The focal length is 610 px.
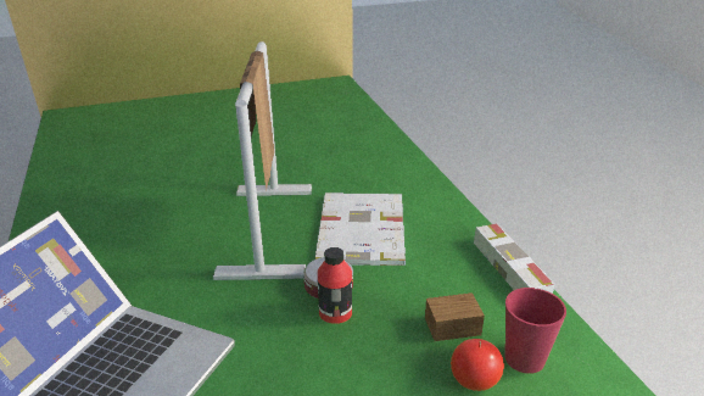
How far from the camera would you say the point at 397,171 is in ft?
4.63

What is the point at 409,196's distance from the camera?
1.31 m

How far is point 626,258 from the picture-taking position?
2183mm

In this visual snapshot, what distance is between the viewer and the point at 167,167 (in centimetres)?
143.5

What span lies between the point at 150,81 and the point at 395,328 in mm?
1204

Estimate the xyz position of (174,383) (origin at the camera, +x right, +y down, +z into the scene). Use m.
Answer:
(-0.249, 0.261, 0.842)

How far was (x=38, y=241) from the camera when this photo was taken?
90.6 cm

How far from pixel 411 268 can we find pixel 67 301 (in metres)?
0.56

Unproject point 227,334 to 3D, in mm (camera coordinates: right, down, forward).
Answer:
(-196, 214, 944)

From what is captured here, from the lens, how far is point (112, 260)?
1.12m

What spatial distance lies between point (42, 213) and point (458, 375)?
3.042 feet

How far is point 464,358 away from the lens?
0.82 metres

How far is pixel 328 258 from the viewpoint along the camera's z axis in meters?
0.92

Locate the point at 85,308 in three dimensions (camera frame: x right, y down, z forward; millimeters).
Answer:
(-410, 171, 928)

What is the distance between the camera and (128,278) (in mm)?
1069
